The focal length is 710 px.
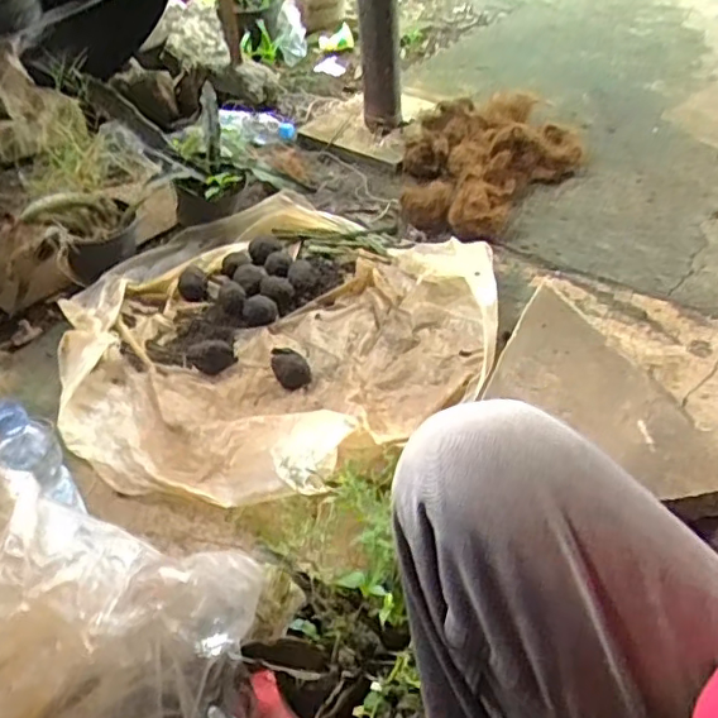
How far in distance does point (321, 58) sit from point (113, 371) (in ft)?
4.356

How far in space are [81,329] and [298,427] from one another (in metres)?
0.440

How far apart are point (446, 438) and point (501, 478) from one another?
39mm

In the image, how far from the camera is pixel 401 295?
1194 millimetres

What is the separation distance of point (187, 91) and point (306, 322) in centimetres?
100.0

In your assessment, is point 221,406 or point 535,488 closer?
point 535,488

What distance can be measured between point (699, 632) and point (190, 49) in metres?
2.002

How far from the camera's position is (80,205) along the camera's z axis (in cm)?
118.6

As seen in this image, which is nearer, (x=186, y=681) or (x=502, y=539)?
(x=502, y=539)

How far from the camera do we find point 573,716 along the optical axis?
1.253 feet

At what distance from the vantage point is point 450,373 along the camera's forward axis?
104.0 centimetres

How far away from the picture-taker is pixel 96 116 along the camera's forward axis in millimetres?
1314

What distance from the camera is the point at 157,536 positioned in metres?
0.866

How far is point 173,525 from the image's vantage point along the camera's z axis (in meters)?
0.880

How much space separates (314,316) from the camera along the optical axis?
1150 mm

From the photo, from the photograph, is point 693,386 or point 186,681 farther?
point 693,386

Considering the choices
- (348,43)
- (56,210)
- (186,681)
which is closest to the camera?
(186,681)

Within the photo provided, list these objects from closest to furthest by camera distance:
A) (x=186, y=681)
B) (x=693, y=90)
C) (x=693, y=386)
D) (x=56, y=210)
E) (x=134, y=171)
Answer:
(x=186, y=681) → (x=693, y=386) → (x=56, y=210) → (x=134, y=171) → (x=693, y=90)

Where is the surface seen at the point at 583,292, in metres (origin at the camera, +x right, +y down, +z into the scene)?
(0.362, -0.107, 1.139)

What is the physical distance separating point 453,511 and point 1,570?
0.327 m

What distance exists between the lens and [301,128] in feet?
5.538

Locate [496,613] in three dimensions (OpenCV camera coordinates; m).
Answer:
(0.075, 0.140, 0.387)

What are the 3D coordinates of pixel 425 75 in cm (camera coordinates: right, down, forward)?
(18.2, -77.9, 193.8)
